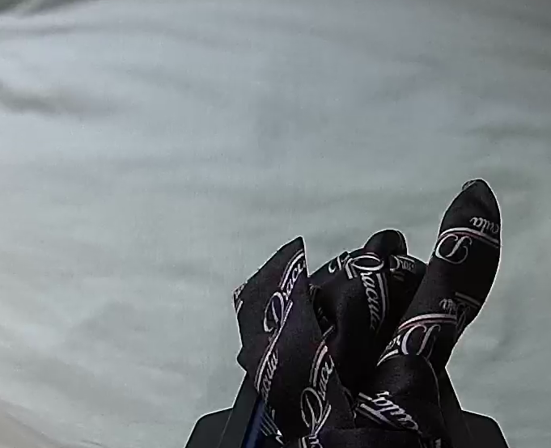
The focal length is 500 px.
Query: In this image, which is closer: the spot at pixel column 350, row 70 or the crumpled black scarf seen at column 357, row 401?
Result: Should be the crumpled black scarf seen at column 357, row 401.
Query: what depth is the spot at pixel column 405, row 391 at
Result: Roughly 0.083 metres.
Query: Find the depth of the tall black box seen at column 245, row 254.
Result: I can't find the tall black box in this picture.
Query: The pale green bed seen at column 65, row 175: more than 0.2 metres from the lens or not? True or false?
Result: true
